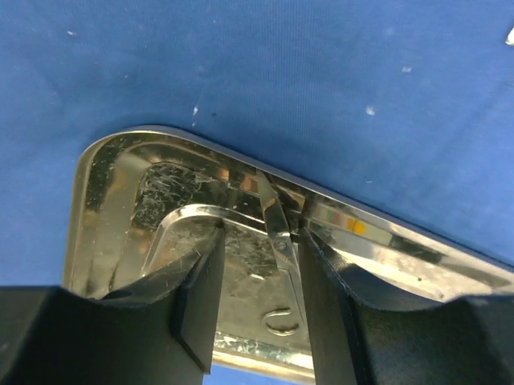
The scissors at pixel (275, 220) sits 1.8 cm from the gripper's fingertips.
